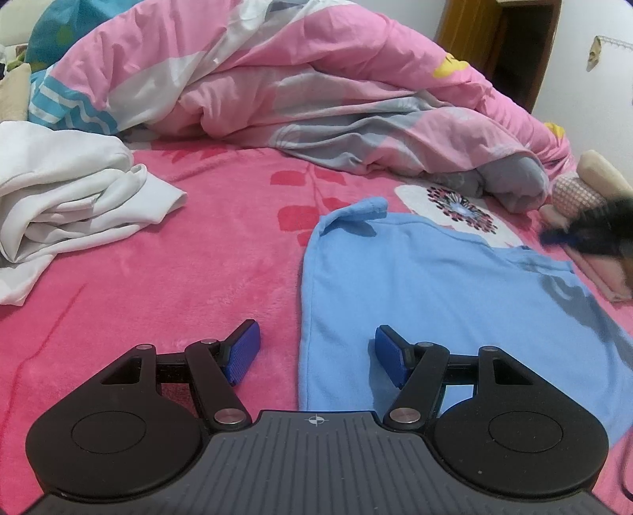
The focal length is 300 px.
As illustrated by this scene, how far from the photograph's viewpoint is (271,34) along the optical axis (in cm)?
27.9

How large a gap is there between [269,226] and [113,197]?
12.9 centimetres

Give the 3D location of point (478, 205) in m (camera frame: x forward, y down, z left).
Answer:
(0.475, -0.100, -0.291)

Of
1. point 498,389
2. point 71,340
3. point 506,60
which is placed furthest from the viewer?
point 506,60

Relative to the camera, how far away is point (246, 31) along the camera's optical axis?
0.861 ft

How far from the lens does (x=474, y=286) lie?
23.1 centimetres

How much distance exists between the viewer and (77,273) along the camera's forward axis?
0.14m

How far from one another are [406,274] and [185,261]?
159mm

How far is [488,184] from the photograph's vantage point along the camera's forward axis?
19.27 inches

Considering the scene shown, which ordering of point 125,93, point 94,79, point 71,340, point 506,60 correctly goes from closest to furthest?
1. point 71,340
2. point 94,79
3. point 125,93
4. point 506,60

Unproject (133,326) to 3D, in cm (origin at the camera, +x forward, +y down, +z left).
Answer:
(12.7, 3.2, 9.2)

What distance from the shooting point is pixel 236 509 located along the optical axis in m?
0.04

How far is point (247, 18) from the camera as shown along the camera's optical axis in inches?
10.03

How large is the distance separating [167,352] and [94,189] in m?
0.14

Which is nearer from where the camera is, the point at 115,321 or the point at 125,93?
the point at 115,321

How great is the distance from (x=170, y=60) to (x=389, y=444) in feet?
1.25

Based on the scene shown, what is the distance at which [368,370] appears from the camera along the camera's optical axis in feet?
0.45

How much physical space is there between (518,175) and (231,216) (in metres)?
0.49

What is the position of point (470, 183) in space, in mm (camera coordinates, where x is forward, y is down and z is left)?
(486, -144, -284)

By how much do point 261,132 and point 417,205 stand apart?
0.770 ft

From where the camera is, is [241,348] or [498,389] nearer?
[498,389]

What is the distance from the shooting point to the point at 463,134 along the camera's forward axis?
1.359 ft
